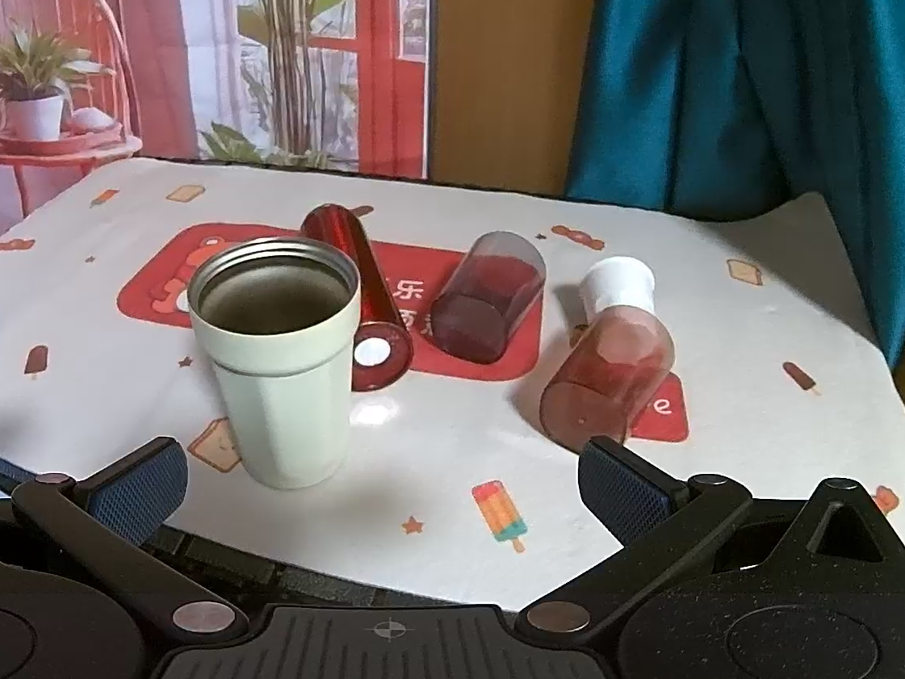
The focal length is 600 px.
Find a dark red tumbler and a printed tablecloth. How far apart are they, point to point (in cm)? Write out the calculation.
Dark red tumbler: pixel (488, 296), depth ≈ 40.7 cm
Printed tablecloth: pixel (732, 379), depth ≈ 40.7 cm
Offset across the image ≈ 20.3 cm
Depth offset = 40.7 − 40.7 = 0.0 cm
Total distance = √(offset across the image² + depth offset²) = √(20.3² + 0.0²) = 20.3 cm
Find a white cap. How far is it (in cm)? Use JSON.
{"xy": [617, 283], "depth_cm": 41.9}
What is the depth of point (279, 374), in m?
0.267
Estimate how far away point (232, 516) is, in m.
0.316
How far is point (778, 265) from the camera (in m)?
0.533
